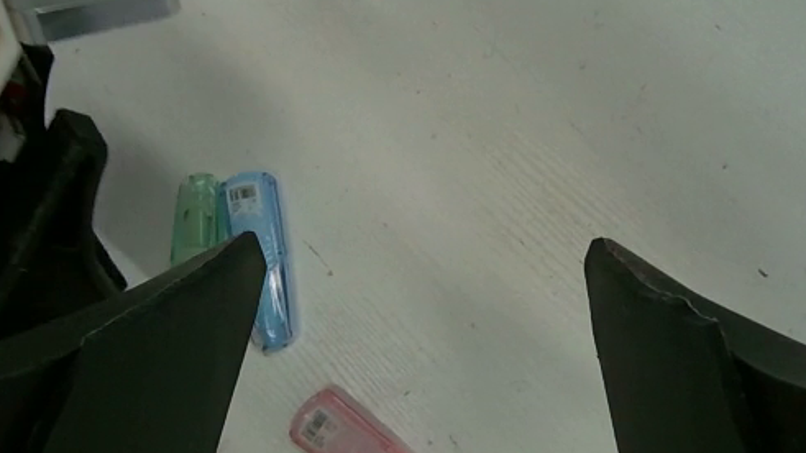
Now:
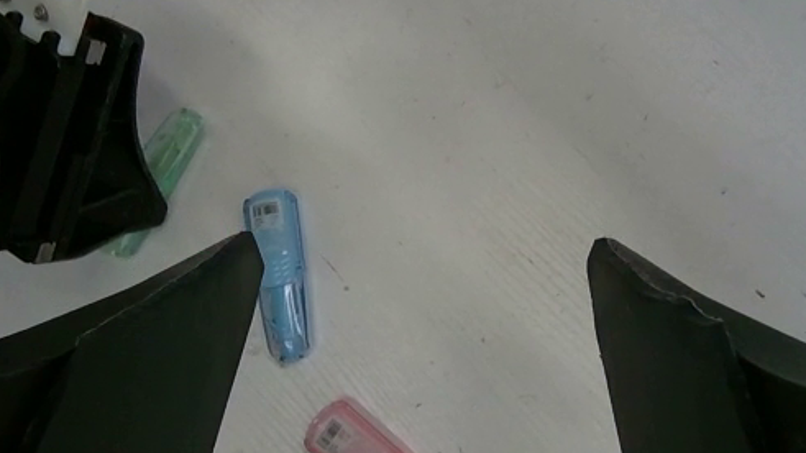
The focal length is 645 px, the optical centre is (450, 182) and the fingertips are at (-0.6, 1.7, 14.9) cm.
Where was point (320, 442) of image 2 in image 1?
[306, 433]
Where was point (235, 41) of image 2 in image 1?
[207, 14]
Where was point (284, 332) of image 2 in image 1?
[267, 320]
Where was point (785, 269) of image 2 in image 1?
[789, 247]
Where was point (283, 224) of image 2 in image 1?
[261, 208]
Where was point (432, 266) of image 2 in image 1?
[419, 249]
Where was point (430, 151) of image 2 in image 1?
[416, 128]
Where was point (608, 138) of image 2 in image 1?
[603, 111]
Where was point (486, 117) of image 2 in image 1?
[474, 90]
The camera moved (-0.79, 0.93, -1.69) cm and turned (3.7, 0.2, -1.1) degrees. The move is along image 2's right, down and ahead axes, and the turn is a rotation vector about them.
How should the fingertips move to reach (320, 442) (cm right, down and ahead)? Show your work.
Match in image 1: (306, 433)
Lens distortion: small
Without the rotation = (306, 433) rotated by (-3.7, -0.2, 1.1) degrees = (294, 480)
Shift in y = 480 - 442 = 38 px
Pixels from centre = 480 - 182 = 298 px
Depth = (focal length × move down - pixels from centre × move ahead) / shift = (645 × 0.93 - 298 × (-1.69)) / 38 = (599.85 - (-503.62)) / 38 = 1103.47 / 38 = 29.0 cm
Right of the camera ≈ -5.9 cm
Down from the camera ≈ 11.8 cm
Offset = (right, down, depth) - fingertips = (-5.9, 11.8, 29.0) - (-0.6, 1.7, 14.9) = (-5.3, 10.1, 14.1) cm
Is that point where the fingertips would close? no
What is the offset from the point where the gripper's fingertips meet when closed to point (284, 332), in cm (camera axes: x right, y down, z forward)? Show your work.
Match in image 1: (267, 320)
Lens distortion: small
Without the rotation = (267, 320) rotated by (-3.7, -0.2, 1.1) degrees = (259, 361)
Shift in y = 361 - 332 = 29 px
Pixels from centre = 361 - 182 = 179 px
Depth = (focal length × move down - pixels from centre × move ahead) / shift = (645 × 0.93 - 179 × (-1.69)) / 29 = (599.85 - (-302.51)) / 29 = 902.36 / 29 = 31.1 cm
Right of the camera = (x - centre x) × depth / focal length = (284 - 450) × 31.1 / 645 = -8.0 cm
Down from the camera = (y - centre y) × depth / focal length = (332 - 182) × 31.1 / 645 = 7.2 cm
Offset = (right, down, depth) - fingertips = (-8.0, 7.2, 31.1) - (-0.6, 1.7, 14.9) = (-7.4, 5.5, 16.2) cm
Is that point where the fingertips would close? no
